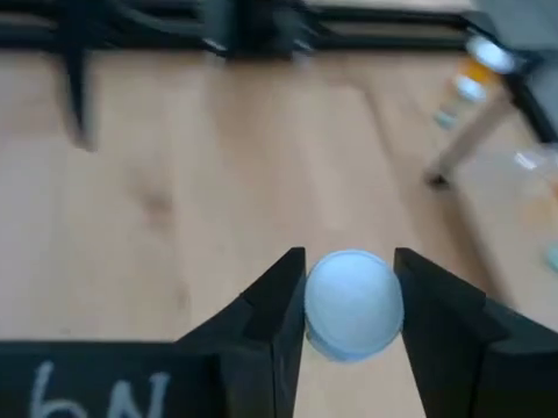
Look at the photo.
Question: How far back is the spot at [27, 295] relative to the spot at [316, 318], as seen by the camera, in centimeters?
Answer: Approximately 21.8 centimeters.

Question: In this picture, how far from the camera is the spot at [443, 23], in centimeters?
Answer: It's 55.4 centimeters away.

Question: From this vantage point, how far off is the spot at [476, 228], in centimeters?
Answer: About 35.8 centimeters from the camera.

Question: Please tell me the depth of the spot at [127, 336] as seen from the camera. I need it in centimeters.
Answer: It's 30.5 centimeters away.

